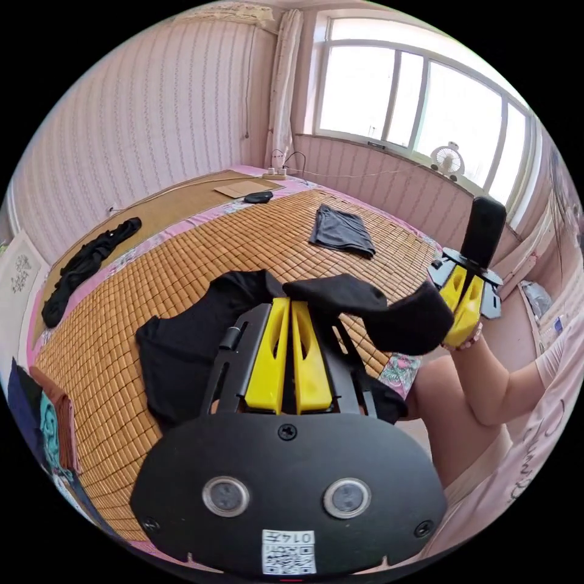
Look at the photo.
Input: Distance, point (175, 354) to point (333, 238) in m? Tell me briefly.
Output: As the crow flies, point (175, 354) to point (333, 238) is 0.711 metres.
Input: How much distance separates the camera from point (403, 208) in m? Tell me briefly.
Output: Point (403, 208) sits 1.383 metres from the camera.
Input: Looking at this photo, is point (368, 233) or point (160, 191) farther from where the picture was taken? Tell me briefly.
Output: Between point (368, 233) and point (160, 191), the greater distance from the camera belongs to point (160, 191).
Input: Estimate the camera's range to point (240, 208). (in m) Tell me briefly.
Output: Point (240, 208) is at a depth of 0.884 metres.
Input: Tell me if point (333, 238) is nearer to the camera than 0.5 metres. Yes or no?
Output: No.
